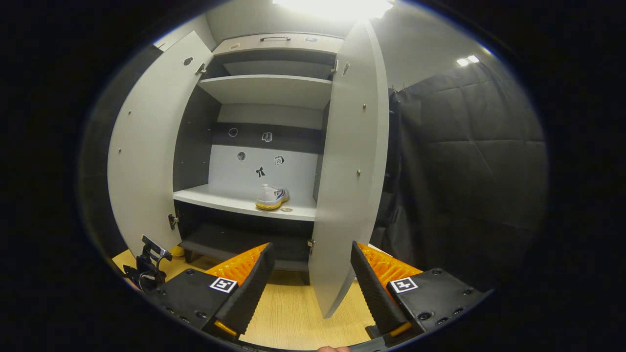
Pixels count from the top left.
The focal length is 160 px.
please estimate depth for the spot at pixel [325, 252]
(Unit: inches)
11.4 inches
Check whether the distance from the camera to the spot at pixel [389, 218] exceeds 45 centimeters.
Yes
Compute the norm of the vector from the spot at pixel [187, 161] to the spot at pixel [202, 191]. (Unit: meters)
0.140 meters
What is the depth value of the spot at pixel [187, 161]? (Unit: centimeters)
42.4 centimeters
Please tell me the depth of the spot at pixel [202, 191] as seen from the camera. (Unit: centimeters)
47.5 centimeters
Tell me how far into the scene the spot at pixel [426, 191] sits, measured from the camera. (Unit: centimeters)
74.1 centimeters
